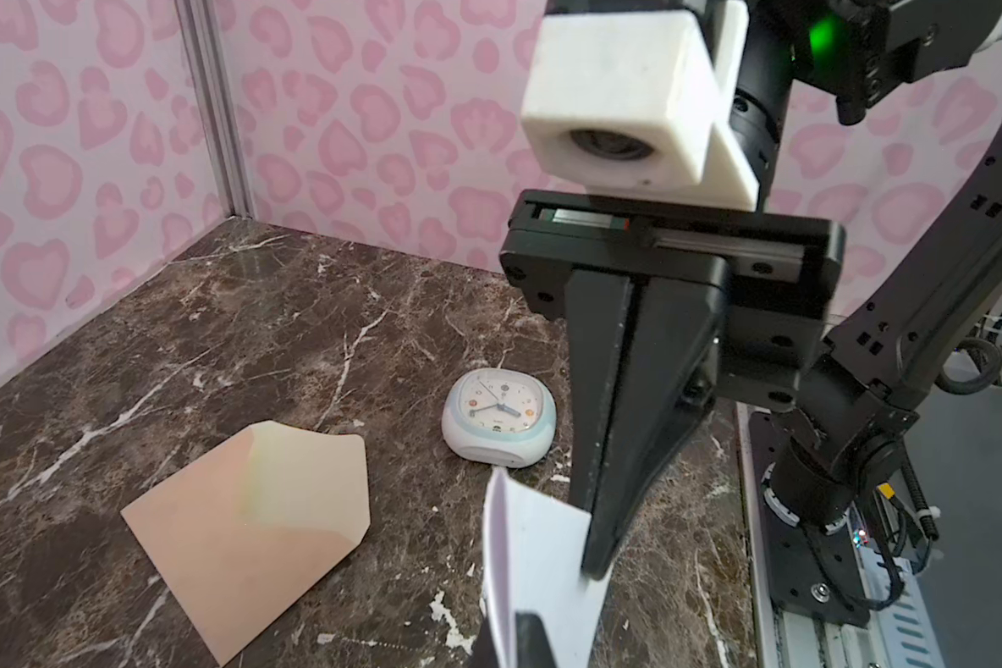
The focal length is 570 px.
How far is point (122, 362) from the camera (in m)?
0.584
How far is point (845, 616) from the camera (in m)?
0.423
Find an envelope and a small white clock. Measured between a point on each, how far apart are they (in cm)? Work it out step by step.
Envelope: at (255, 520), depth ≈ 44.8 cm
Small white clock: at (498, 424), depth ≈ 51.0 cm
Gap in the image plane ≈ 19.9 cm
Depth gap = 51.0 − 44.8 = 6.2 cm
Distance = √(gap in the image plane² + depth gap²) = √(19.9² + 6.2²) = 20.8 cm
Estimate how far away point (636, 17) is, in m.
0.102
